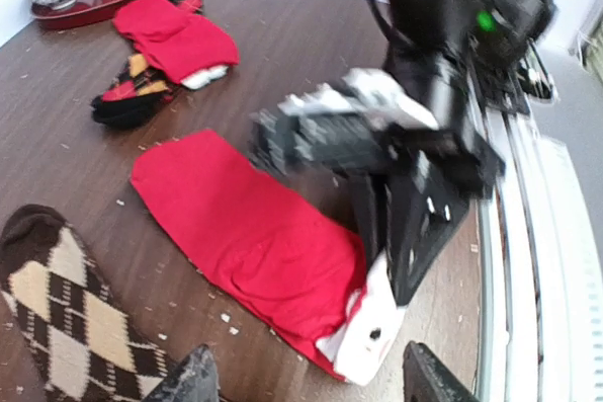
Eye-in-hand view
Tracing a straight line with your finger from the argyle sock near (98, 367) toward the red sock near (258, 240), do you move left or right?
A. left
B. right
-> B
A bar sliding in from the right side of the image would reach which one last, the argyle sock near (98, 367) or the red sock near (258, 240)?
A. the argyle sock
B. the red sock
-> A
